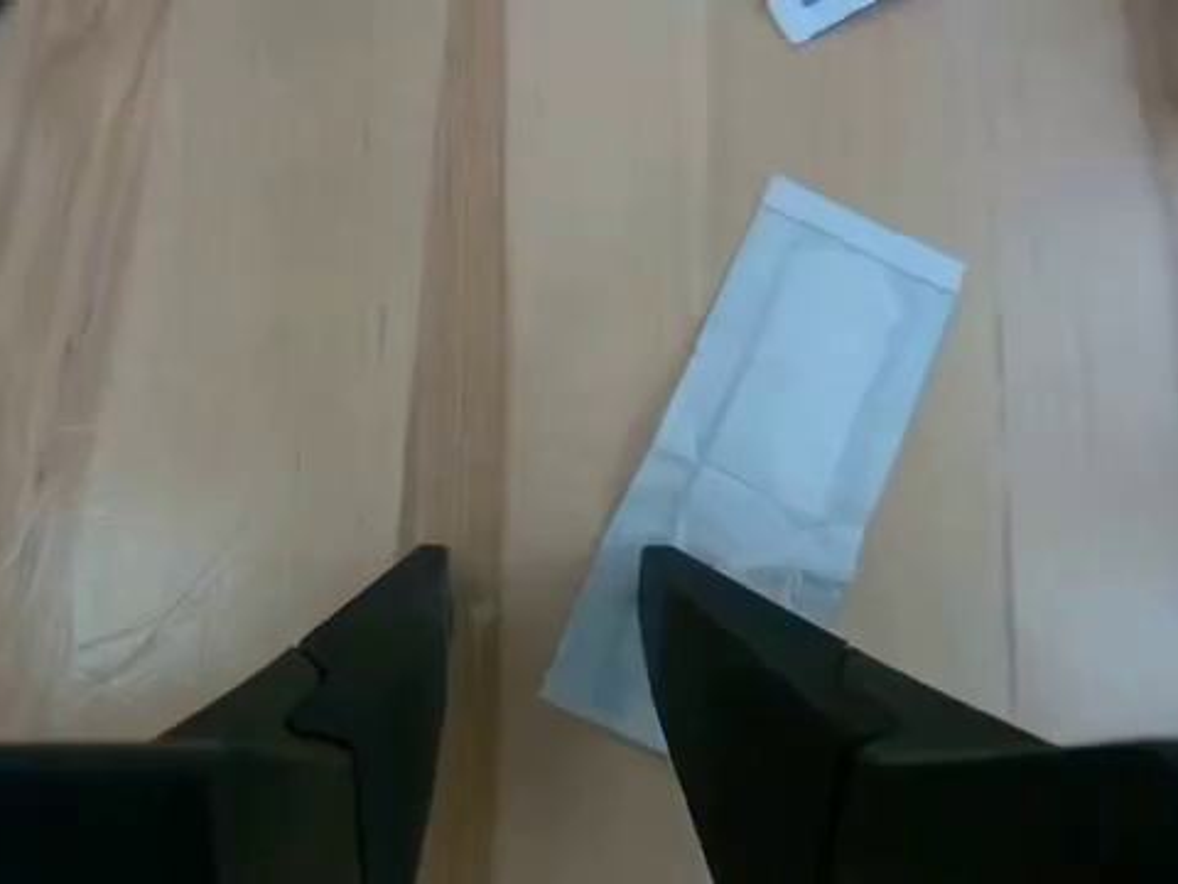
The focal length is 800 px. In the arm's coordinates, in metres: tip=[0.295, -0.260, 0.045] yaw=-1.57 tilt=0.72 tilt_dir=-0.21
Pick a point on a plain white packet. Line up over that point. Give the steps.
Plain white packet: at (757, 487)
Going straight down, the gripper lands at: (546, 591)
Error right in the picture ≈ 0.031 m
Error up in the picture ≈ 0.015 m
Picture right, in the arm's axes = (cos(yaw), sin(yaw)) = (cos(-1.57), sin(-1.57)) = (0.001, -1.000)
Picture up, in the arm's axes = (-sin(yaw), cos(yaw)) = (1.000, 0.001)
Move = error right × picture right + error up × picture up = 0.031 × (0.001, -1.000) + 0.015 × (1.000, 0.001) = (0.015, -0.031) m
Target = tip + move = (0.295, -0.260) + (0.015, -0.031) = (0.310, -0.291) m
Distance to move = √(0.015² + (-0.031)²) = 0.034 m
Lined up before the move (within 0.02 m)? 0.034 ≥ 0.02, so no
